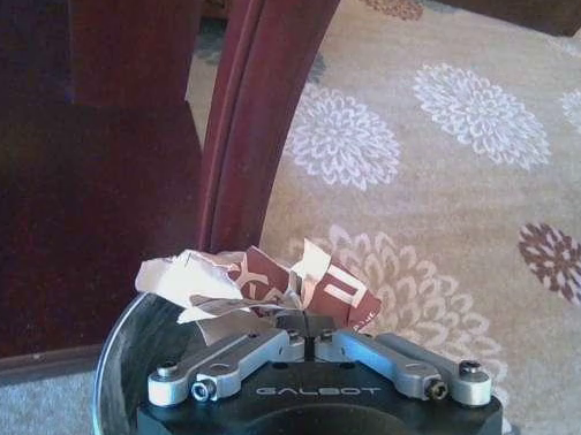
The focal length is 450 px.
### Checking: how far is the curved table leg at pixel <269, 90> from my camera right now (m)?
0.374 m

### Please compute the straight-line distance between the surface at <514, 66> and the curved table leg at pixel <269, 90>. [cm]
150.3 cm

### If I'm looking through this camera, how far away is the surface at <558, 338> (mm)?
836 mm

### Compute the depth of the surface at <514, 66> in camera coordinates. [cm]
157.6 cm

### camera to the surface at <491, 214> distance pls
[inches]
39.6 in

